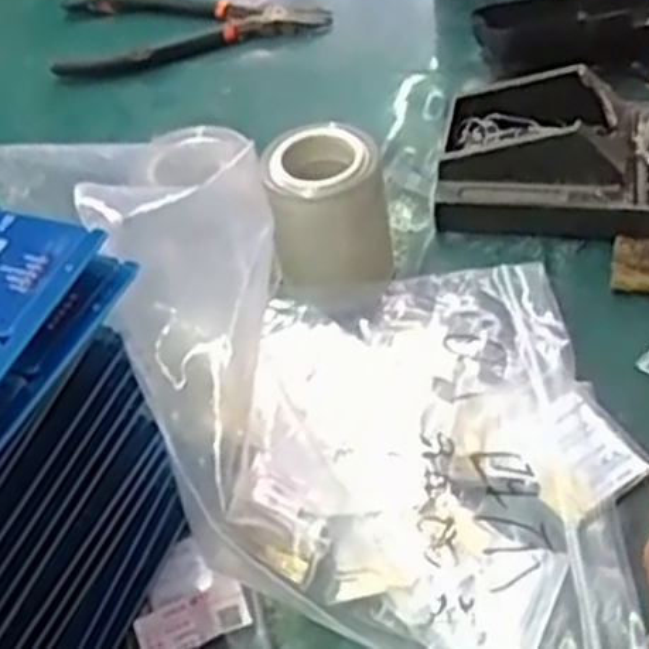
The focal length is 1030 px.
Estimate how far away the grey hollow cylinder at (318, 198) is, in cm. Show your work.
Edge pixels: (326, 122), (326, 294)
True span: about 7.1 cm
Span in pixels = 294 - 122 = 172 px
Depth = focal length * true span / span in pixels = 1030 * 7.1 / 172 = 42.5 cm
